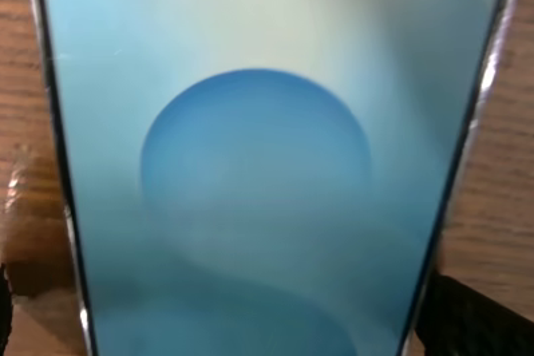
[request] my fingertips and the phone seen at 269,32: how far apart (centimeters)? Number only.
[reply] 5.9
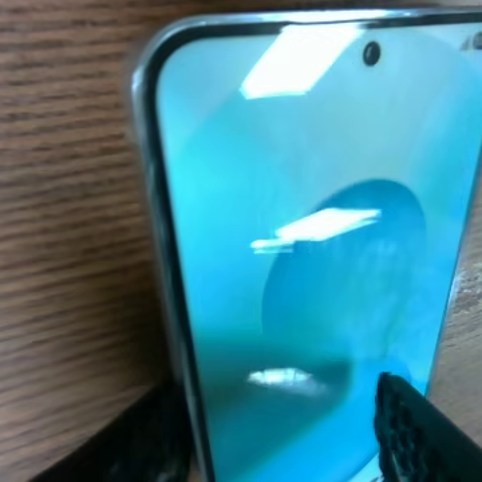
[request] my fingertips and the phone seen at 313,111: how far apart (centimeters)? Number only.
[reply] 6.0
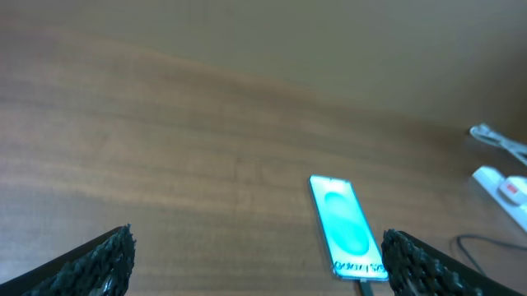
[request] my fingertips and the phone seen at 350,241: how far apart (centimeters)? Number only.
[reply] 25.7
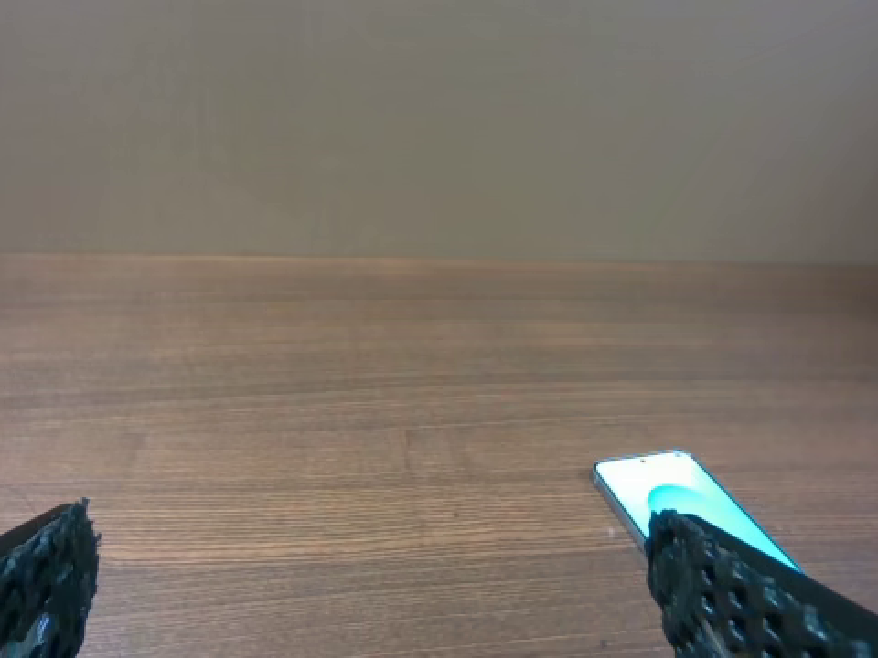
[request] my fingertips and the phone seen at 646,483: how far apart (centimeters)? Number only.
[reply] 30.4
